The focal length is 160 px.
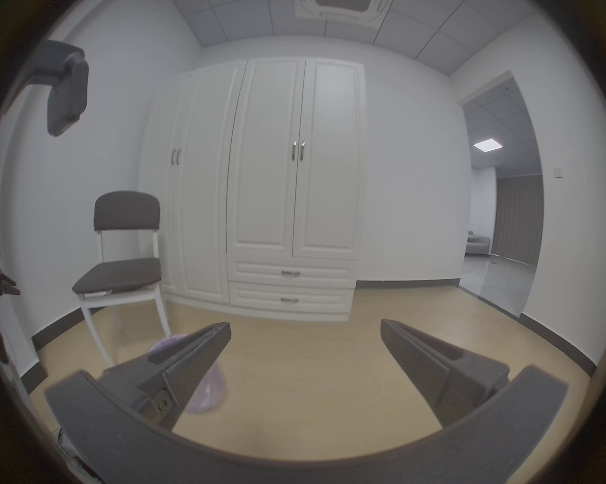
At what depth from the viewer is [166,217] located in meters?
0.895

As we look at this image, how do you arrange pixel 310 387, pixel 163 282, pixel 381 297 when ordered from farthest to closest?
pixel 381 297 > pixel 163 282 > pixel 310 387

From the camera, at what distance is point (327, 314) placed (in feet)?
3.332

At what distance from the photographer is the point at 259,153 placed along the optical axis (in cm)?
84.2

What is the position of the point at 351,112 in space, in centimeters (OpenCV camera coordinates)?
(28.9, -77.2, 79.3)

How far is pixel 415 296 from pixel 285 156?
5.473ft

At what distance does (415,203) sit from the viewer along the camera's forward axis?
1.413 meters

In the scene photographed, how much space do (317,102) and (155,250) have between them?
1.269 meters

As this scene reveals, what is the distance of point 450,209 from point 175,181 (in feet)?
8.282

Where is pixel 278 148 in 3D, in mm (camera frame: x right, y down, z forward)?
(-133, -526, 838)

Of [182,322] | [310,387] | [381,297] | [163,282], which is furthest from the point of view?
[381,297]

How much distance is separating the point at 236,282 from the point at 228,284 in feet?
0.189

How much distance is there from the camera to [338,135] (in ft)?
2.702

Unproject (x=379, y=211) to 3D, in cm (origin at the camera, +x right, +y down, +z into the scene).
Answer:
(71.7, -29.2, 143.8)

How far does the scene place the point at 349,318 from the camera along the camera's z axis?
108.0 centimetres

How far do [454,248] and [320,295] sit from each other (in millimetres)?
1771

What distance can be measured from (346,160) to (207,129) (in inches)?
34.31

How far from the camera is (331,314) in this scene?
101.6cm

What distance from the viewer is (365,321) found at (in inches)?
40.82

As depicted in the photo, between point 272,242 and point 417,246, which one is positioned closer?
point 272,242

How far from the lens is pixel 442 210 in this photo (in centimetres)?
141.9

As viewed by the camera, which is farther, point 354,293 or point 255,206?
point 354,293

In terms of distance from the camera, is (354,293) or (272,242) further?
(354,293)
